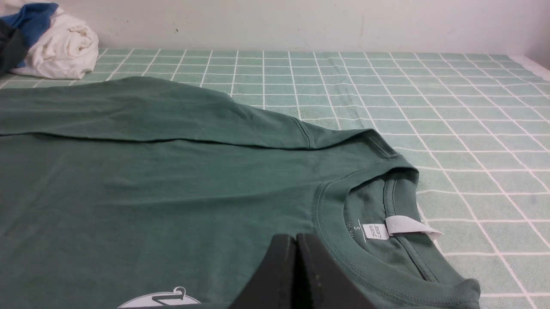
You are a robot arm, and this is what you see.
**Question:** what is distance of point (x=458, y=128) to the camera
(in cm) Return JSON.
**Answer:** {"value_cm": 51.0}

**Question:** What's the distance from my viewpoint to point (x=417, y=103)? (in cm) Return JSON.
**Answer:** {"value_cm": 57.0}

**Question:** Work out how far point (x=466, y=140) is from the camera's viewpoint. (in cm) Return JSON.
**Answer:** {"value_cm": 48.6}

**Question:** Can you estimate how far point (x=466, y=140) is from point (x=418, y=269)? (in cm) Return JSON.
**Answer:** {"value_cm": 24.1}

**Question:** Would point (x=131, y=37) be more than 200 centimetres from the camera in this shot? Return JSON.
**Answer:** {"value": false}

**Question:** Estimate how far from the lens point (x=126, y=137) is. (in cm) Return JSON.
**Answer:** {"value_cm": 45.5}

